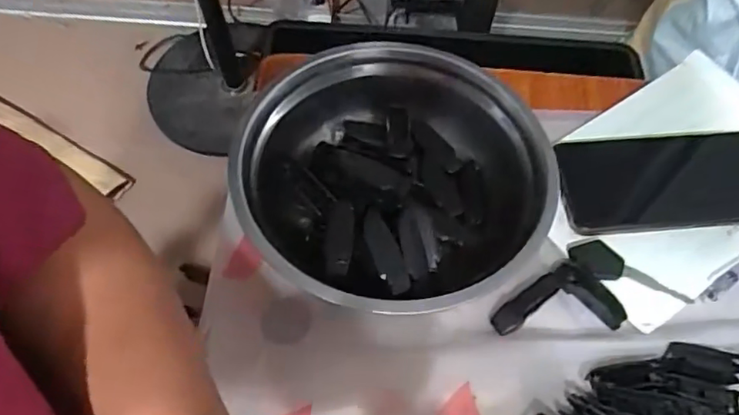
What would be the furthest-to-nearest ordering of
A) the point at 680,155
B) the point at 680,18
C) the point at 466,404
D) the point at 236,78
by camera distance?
the point at 236,78 > the point at 680,18 > the point at 680,155 > the point at 466,404

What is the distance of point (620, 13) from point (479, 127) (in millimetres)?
1050

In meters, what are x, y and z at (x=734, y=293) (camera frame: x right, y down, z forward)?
(0.247, 0.059, 0.380)

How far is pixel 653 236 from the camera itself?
396 mm

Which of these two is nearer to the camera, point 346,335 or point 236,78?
point 346,335

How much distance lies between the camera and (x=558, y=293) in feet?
1.22

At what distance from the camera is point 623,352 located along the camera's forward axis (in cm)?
35.3

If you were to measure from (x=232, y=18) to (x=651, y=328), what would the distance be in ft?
3.86

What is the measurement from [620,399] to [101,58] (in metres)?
1.26

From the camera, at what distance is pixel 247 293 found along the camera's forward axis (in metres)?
0.36

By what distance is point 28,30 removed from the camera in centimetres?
125.6

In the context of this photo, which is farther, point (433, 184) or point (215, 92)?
point (215, 92)

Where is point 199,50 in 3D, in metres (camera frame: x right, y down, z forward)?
(-0.346, -0.319, 1.168)

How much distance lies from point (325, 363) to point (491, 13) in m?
0.94

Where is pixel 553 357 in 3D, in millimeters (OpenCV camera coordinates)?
(116, 95, 352)

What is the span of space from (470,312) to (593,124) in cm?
19.0

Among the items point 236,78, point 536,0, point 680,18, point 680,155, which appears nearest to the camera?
point 680,155

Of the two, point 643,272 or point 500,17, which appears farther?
point 500,17

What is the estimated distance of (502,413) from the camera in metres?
0.34

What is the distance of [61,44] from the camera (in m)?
1.26

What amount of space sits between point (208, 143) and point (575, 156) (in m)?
0.85

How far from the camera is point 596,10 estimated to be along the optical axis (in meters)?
1.30

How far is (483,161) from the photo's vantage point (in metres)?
0.41
